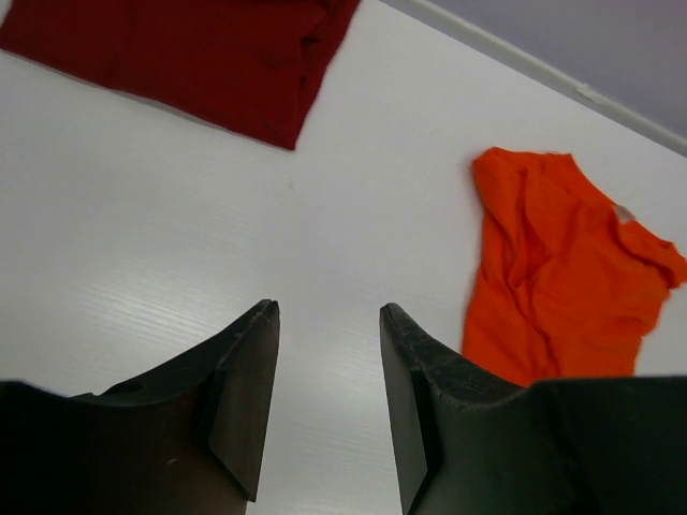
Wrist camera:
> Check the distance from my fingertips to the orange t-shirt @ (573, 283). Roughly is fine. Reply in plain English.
Measured from the fingertips, the orange t-shirt @ (573, 283) is 375 mm away.
